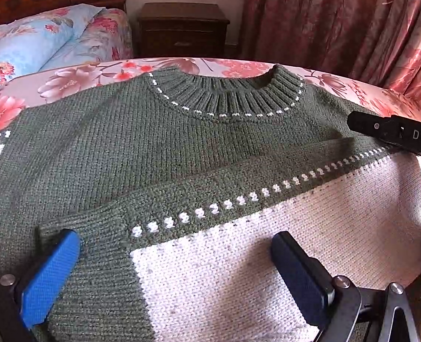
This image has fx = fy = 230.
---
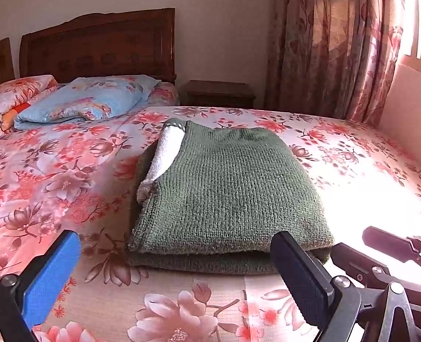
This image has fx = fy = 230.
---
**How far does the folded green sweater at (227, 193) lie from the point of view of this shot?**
224 mm

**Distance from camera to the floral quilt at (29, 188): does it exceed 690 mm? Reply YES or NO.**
NO

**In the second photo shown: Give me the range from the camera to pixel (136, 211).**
214 mm

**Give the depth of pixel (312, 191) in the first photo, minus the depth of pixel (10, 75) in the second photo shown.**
-1328 mm

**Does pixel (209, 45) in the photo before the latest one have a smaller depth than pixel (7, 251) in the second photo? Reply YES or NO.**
NO

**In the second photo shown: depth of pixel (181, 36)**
1566 mm

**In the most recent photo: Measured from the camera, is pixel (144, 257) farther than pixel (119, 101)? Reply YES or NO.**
NO

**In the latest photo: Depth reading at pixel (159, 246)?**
177 mm

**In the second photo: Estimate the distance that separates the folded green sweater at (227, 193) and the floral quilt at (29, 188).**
313 mm

